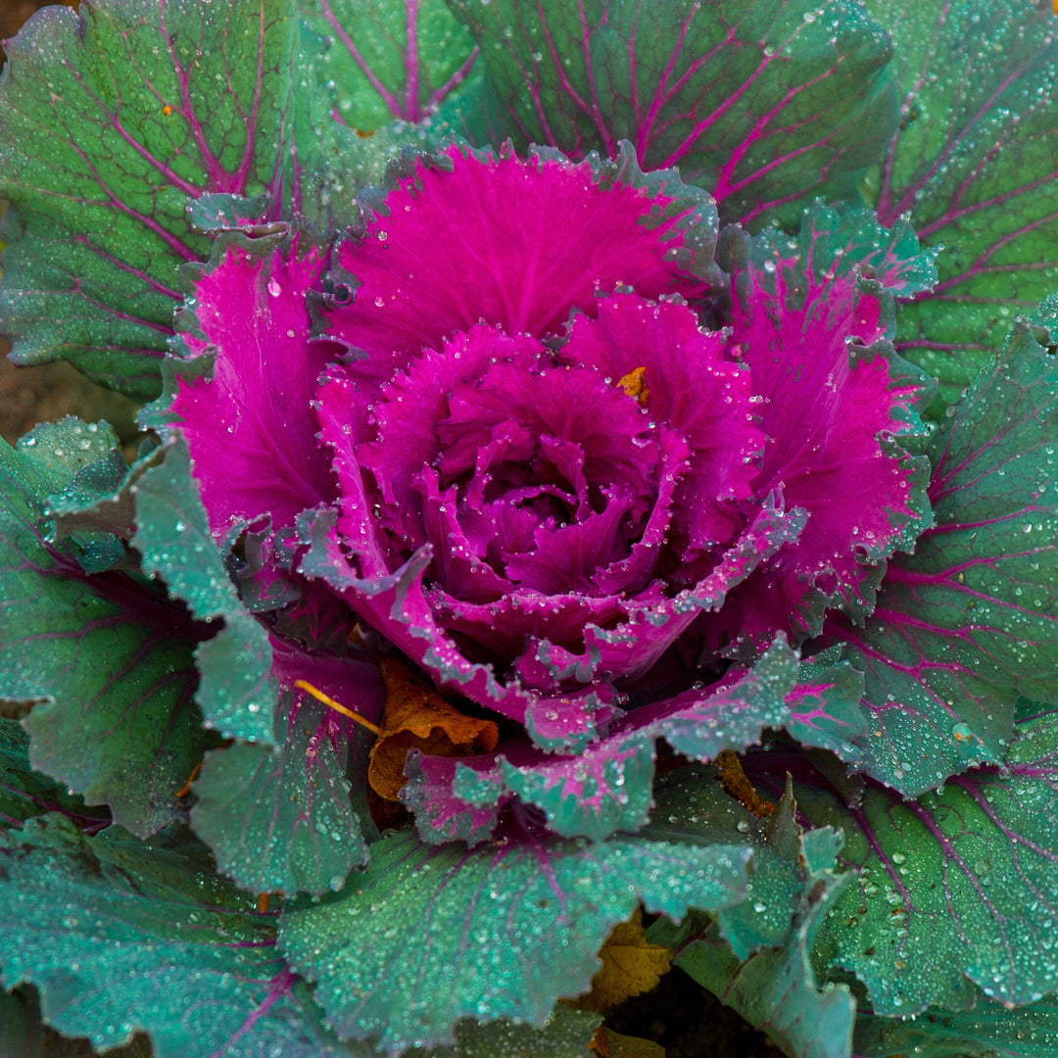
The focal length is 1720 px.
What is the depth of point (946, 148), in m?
0.497
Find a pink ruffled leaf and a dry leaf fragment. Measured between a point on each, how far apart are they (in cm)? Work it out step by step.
Pink ruffled leaf: pixel (829, 412), depth ≈ 42.6 cm
Dry leaf fragment: pixel (419, 728), depth ≈ 40.9 cm
Offset in the image plane ≈ 12.6 cm
Depth offset = 42.6 - 40.9 = 1.7 cm
Distance = √(offset in the image plane² + depth offset²) = √(12.6² + 1.7²) = 12.7 cm
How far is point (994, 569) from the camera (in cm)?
42.4
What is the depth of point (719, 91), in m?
0.463
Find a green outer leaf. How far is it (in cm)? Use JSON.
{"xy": [207, 599], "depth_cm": 35.6}
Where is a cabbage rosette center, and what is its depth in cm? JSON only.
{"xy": [553, 458], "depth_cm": 44.2}
